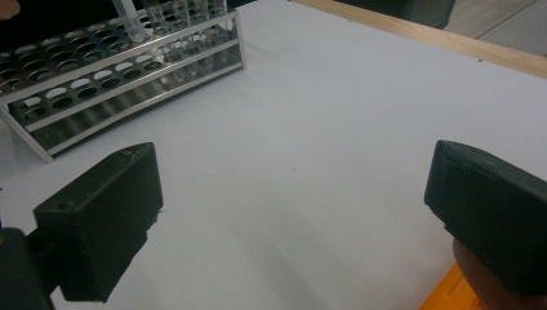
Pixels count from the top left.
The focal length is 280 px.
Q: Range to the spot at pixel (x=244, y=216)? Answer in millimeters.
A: That's 215 millimeters.
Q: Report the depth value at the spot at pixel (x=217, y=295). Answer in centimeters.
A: The spot at pixel (x=217, y=295) sits about 17.7 centimeters away.
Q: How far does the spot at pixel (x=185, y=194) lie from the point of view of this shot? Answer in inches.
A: Depth: 9.2 inches.
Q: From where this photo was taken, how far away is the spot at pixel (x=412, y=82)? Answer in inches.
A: It's 12.6 inches away.
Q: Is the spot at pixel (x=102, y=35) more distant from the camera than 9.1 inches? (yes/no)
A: Yes.
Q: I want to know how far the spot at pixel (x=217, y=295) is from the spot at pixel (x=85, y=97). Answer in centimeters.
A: 24.0 centimeters
